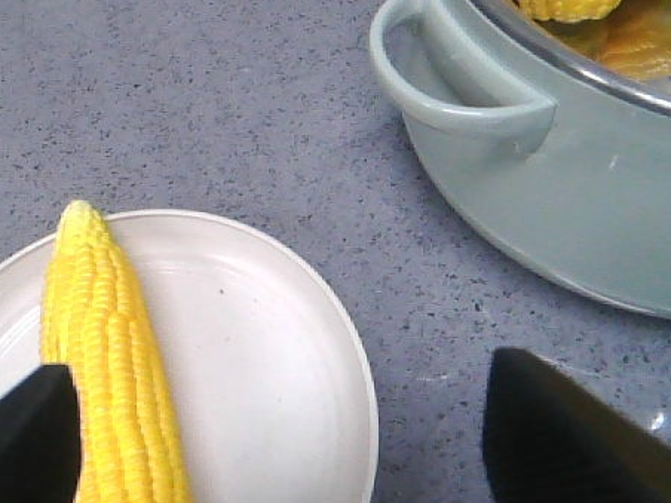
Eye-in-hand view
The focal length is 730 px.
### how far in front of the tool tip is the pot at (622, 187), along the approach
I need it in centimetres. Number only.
12.6

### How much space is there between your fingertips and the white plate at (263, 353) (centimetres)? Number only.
19.6

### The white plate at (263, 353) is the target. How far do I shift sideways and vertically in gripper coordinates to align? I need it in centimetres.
0.6 to the left and 9.8 down

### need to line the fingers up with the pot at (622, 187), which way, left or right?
right

